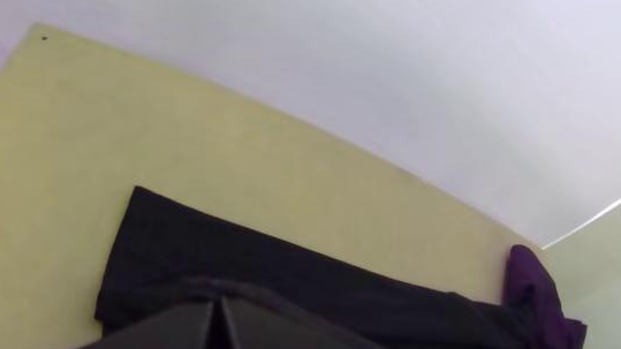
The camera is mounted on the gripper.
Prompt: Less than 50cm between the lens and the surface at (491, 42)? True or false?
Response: false

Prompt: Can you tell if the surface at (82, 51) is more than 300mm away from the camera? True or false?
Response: true

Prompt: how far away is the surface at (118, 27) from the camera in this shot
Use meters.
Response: Roughly 0.538m.

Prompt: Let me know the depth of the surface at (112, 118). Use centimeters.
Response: Estimated at 38.2cm.

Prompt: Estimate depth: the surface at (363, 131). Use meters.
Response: Its depth is about 0.759m.

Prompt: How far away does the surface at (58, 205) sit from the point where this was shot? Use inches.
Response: Maybe 11.7in.

